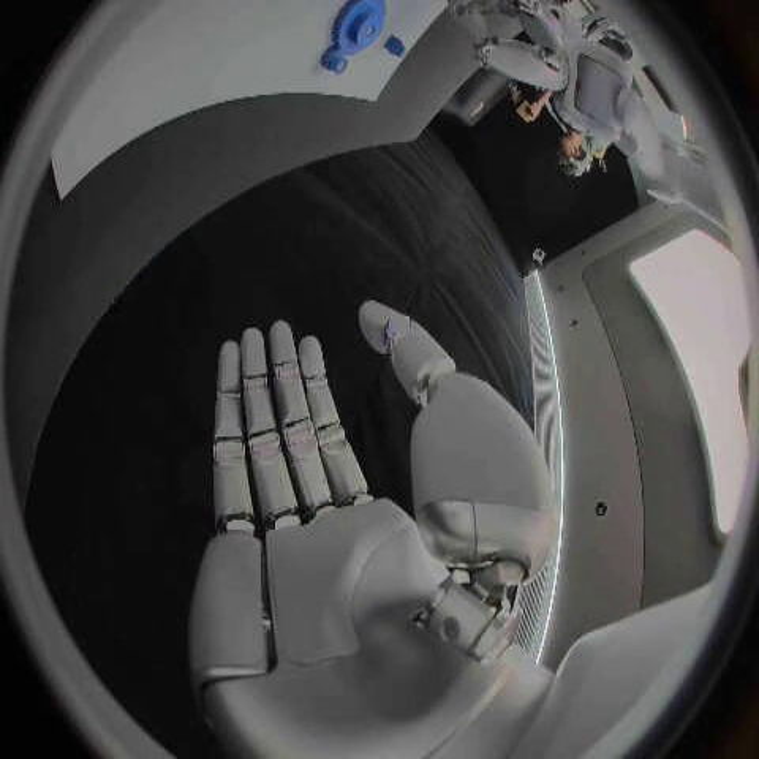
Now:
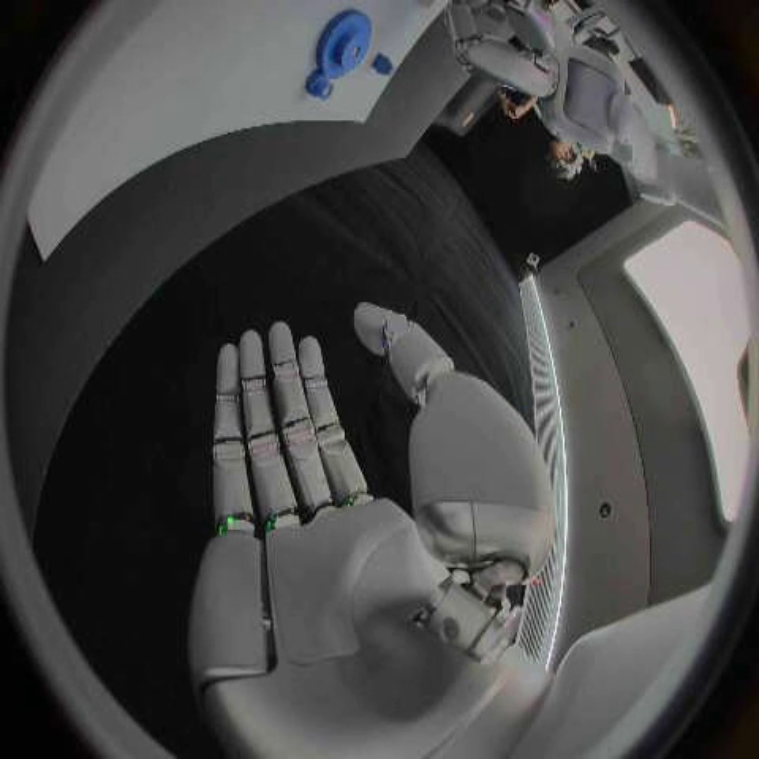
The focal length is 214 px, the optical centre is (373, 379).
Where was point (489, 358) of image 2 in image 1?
[490, 349]
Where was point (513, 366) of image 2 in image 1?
[514, 359]
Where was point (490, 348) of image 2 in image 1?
[492, 339]
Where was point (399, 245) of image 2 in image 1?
[404, 230]
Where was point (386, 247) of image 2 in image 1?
[391, 230]
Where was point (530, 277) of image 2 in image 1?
[535, 272]
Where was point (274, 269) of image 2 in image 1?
[277, 246]
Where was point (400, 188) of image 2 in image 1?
[407, 174]
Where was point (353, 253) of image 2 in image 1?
[357, 235]
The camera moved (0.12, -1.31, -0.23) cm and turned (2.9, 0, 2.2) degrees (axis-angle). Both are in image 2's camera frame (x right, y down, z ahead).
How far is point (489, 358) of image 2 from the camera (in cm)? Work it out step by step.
In image 1: (490, 349)
Lens distortion: too large to triangulate
Depth: about 131.4 cm
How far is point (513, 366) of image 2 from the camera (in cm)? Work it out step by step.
In image 1: (514, 359)
Lens distortion: too large to triangulate
Depth: about 160.1 cm
